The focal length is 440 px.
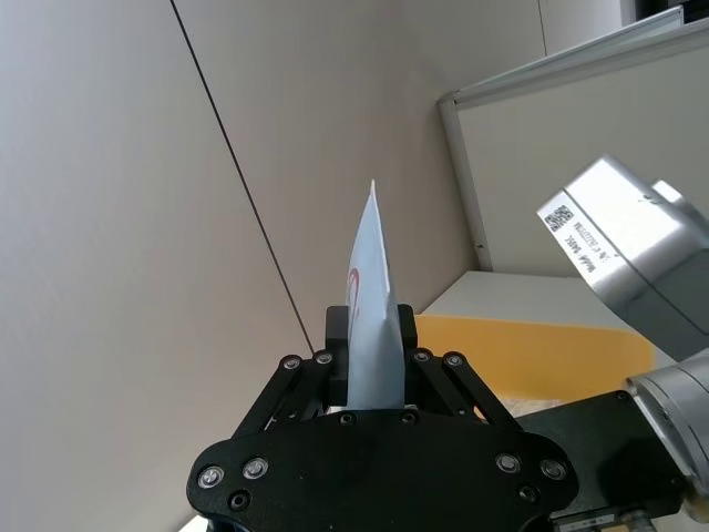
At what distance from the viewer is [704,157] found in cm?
61.7

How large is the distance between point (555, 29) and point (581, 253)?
4.306 feet

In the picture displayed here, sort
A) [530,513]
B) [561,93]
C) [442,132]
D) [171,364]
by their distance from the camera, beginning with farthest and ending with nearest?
1. [442,132]
2. [561,93]
3. [171,364]
4. [530,513]

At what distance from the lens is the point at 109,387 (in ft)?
1.53

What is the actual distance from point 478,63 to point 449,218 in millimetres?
338

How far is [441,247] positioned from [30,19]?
717mm

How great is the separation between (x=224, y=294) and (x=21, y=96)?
0.957 feet

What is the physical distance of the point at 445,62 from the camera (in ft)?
2.75

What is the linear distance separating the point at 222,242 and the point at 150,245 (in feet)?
0.29

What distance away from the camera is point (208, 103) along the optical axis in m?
0.52

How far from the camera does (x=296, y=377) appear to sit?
147mm

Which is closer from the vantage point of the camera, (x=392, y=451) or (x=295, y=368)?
(x=392, y=451)

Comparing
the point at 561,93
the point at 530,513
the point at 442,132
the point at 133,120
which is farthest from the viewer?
the point at 442,132

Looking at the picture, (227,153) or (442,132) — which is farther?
(442,132)

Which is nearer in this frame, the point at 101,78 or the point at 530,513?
the point at 530,513

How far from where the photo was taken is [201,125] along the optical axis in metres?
0.51

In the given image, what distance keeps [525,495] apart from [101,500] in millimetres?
519

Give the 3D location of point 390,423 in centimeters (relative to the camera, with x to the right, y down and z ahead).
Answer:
(1.0, 4.2, 11.6)

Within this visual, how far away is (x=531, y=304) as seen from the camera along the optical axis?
2.603 ft

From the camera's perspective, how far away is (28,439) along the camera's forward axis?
0.41m

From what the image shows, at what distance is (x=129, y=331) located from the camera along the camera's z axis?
1.579 feet

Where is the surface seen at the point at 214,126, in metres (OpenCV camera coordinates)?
(-0.168, -0.170, 0.526)

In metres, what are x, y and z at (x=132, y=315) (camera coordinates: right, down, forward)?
(-0.246, 0.053, 0.483)
